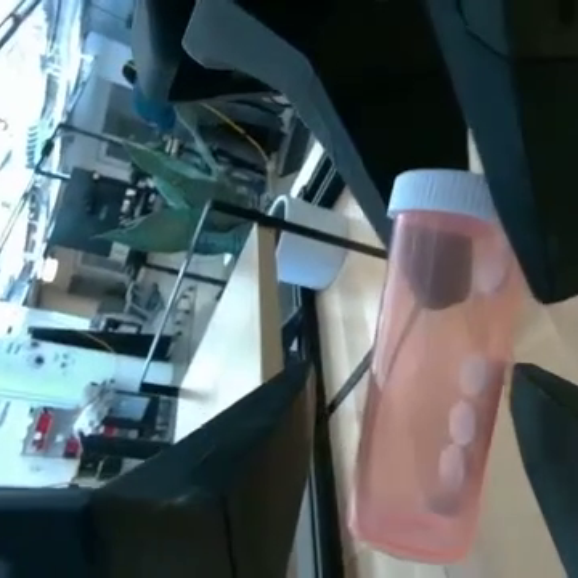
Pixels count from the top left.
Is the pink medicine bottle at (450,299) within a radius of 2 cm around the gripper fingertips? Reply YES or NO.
NO

